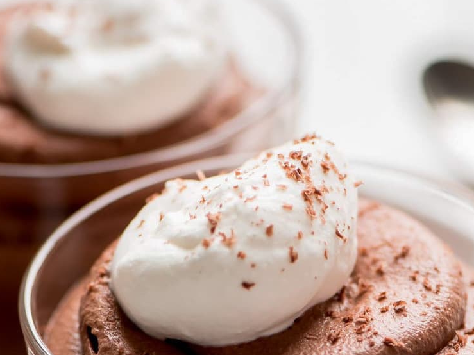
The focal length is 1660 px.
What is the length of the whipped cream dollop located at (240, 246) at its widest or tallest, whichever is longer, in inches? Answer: 1.5 in
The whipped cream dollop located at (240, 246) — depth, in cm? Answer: 24.6 cm
